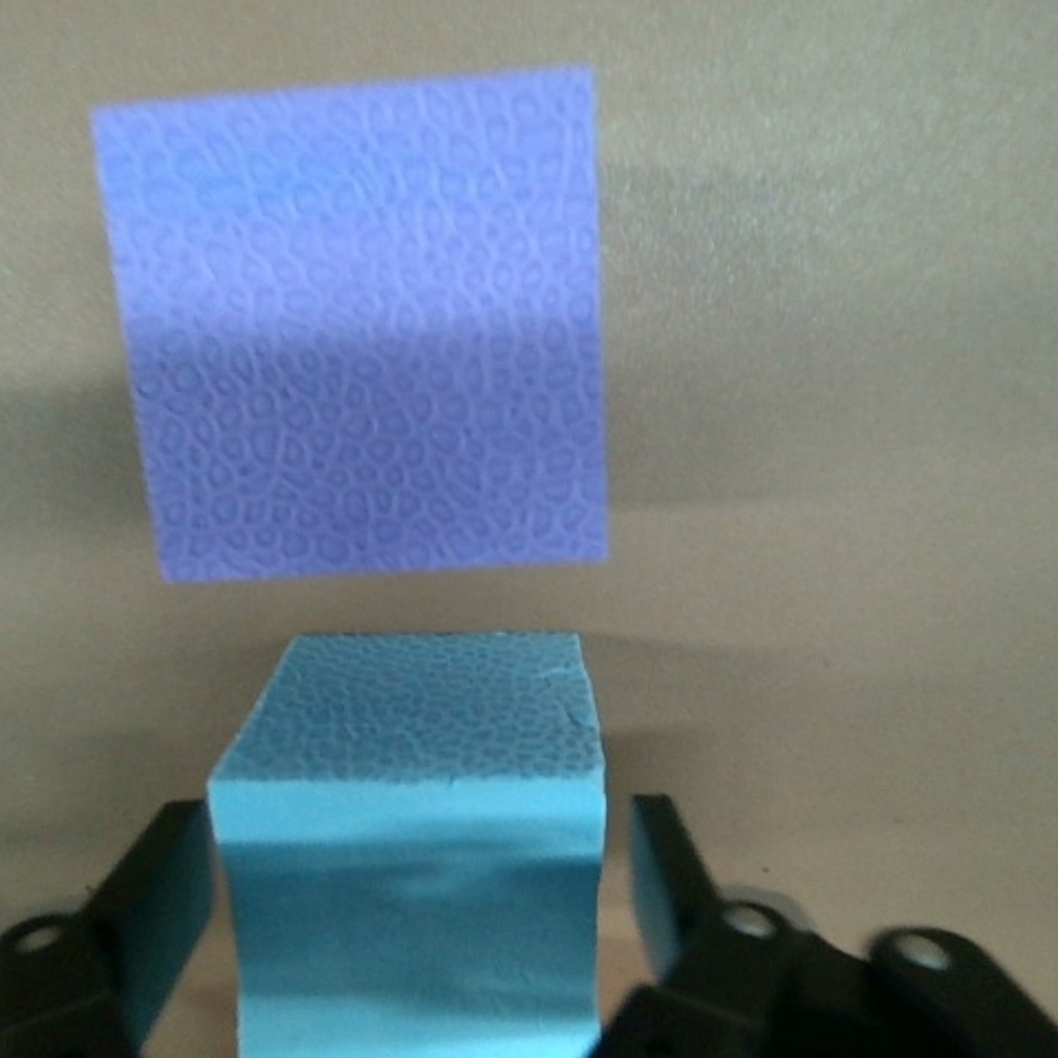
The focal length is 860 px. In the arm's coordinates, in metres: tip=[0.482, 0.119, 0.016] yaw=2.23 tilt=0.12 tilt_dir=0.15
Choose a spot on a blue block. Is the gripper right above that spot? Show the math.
Blue block: pixel (408, 794)
Spot straight below the gripper: (423, 842)
Error right in the picture ≈ 0.002 m
Error up in the picture ≈ 0.029 m
Picture right, in the arm's axes = (cos(yaw), sin(yaw)) = (cos(2.23), sin(2.23)) = (-0.612, 0.790)
Picture up, in the arm's axes = (-sin(yaw), cos(yaw)) = (-0.790, -0.612)
Move = error right * picture right + error up * picture up = 0.002 * (-0.612, 0.790) + 0.029 * (-0.790, -0.612) = (-0.024, -0.016) m
New position = tip + move = (0.482, 0.119) + (-0.024, -0.016) = (0.458, 0.103) m
Length of the move = sqrt((-0.024)^2 + (-0.016)^2) = 0.029 m
Lined up (within 0.02 m)? 0.029 >= 0.02, so no
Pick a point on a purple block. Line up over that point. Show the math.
Purple block: pixel (358, 276)
Spot straight below the gripper: (423, 842)
Error right in the picture ≈ -0.011 m
Error up in the picture ≈ 0.106 m
Picture right, in the arm's axes = (cos(yaw), sin(yaw)) = (cos(2.23), sin(2.23)) = (-0.612, 0.790)
Picture up, in the arm's axes = (-sin(yaw), cos(yaw)) = (-0.790, -0.612)
Move = error right * picture right + error up * picture up = -0.011 * (-0.612, 0.790) + 0.106 * (-0.790, -0.612) = (-0.077, -0.074) m
New position = tip + move = (0.482, 0.119) + (-0.077, -0.074) = (0.405, 0.045) m
Length of the move = sqrt((-0.077)^2 + (-0.074)^2) = 0.107 m
Lined up already (within 0.02 m)? 0.107 >= 0.02, so no
